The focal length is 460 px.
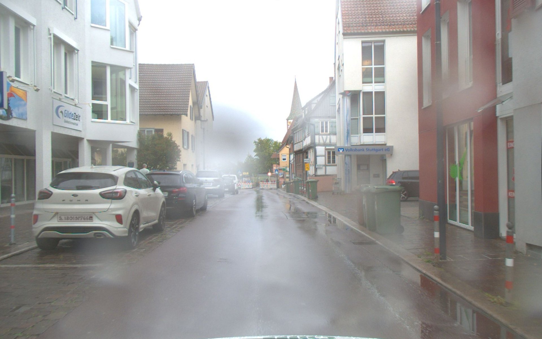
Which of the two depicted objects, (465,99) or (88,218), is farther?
(465,99)

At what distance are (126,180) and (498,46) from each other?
7862 millimetres

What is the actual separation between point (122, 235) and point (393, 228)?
5979mm

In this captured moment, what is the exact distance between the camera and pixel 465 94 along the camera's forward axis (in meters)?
10.4

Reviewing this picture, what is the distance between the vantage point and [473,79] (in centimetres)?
1016

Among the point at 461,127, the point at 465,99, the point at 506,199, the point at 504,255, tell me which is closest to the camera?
the point at 504,255

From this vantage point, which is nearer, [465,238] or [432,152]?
[465,238]

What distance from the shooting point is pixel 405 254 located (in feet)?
26.5

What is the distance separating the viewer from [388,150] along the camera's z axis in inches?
1060

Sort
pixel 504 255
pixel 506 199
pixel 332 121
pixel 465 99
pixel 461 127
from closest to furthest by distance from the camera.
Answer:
pixel 504 255
pixel 506 199
pixel 465 99
pixel 461 127
pixel 332 121

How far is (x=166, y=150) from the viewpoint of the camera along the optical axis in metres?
30.8

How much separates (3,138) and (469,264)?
1905 cm

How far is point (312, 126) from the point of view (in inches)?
1680

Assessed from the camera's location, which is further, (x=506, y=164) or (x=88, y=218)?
(x=506, y=164)

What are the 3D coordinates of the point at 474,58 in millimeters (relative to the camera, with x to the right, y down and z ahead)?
(4368, -2262, 10009)

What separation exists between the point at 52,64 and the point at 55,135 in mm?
2956

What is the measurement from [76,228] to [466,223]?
28.2 ft

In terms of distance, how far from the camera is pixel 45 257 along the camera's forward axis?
25.7ft

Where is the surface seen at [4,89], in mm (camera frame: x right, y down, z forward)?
(-7724, -2093, 13011)

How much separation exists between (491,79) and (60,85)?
641 inches

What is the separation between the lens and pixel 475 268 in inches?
268

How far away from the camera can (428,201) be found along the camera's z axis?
13.2 metres

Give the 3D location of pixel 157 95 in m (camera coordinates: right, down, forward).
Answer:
(-10.30, -5.92, 39.92)
